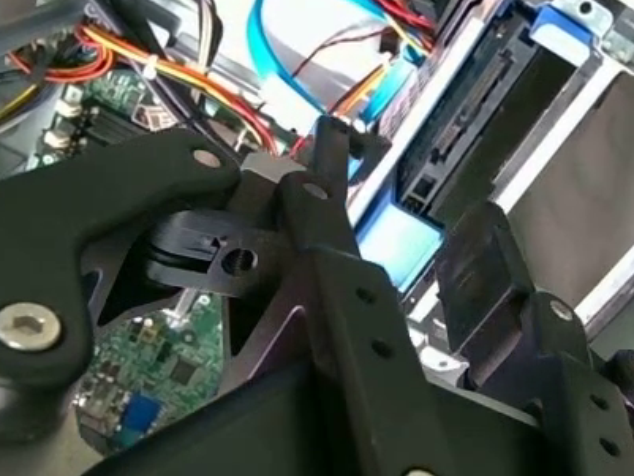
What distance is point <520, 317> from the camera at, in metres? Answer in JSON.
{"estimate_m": 0.125}
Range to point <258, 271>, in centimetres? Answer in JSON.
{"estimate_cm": 11.4}
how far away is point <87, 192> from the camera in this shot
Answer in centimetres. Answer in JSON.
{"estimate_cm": 8.9}
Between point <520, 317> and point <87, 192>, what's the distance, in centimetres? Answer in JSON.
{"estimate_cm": 8.5}
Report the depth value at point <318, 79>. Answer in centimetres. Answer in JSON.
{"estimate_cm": 34.3}
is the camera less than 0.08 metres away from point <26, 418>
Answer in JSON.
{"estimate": true}
